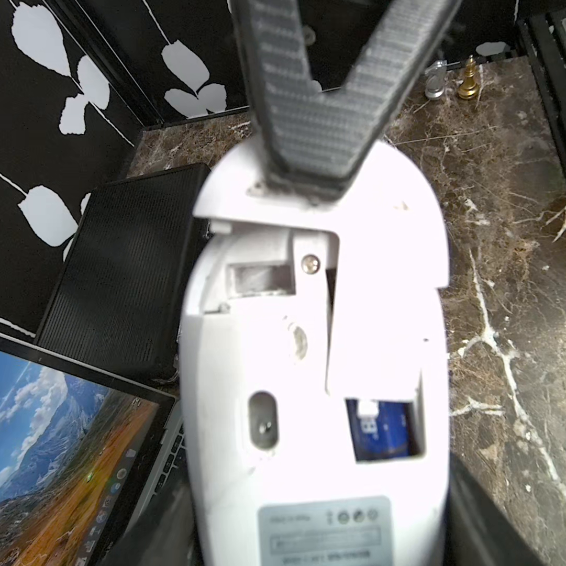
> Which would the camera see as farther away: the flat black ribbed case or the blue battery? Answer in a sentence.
Between the flat black ribbed case and the blue battery, the object deeper in the scene is the flat black ribbed case.
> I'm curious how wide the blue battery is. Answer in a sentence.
The breadth of the blue battery is about 0.5 in.
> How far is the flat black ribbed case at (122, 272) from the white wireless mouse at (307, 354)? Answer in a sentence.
A straight line from the flat black ribbed case to the white wireless mouse would be 18.5 in long.
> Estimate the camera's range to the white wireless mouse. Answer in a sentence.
From the lens, the white wireless mouse is about 2.8 in away.
